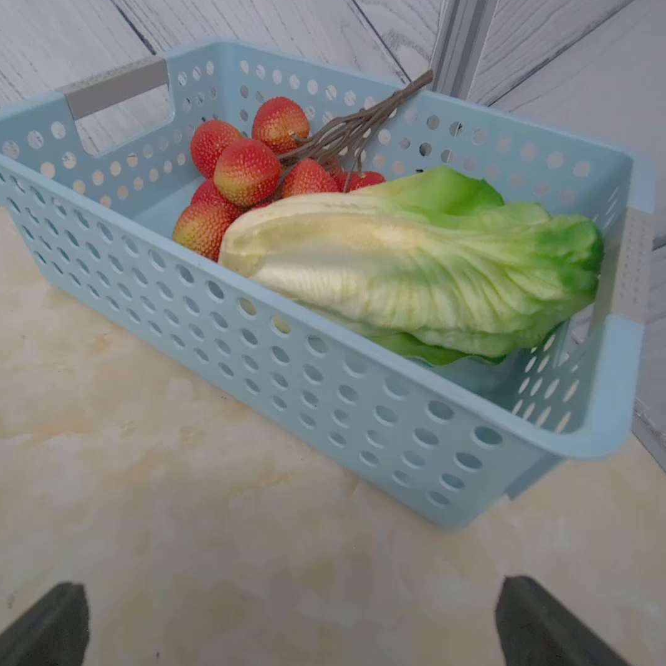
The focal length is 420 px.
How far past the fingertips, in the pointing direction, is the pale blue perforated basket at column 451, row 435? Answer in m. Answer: About 0.042 meters
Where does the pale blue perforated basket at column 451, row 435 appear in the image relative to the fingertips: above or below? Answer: Above
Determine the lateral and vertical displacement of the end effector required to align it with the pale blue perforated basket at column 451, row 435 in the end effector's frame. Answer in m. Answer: 0.050 meters right, 0.008 meters up
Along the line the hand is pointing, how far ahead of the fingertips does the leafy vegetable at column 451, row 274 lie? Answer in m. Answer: About 0.101 meters
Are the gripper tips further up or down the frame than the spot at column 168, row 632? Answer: Up
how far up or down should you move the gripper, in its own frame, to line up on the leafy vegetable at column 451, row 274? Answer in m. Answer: 0.037 meters up
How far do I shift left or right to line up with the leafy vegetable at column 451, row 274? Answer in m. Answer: 0.065 meters right
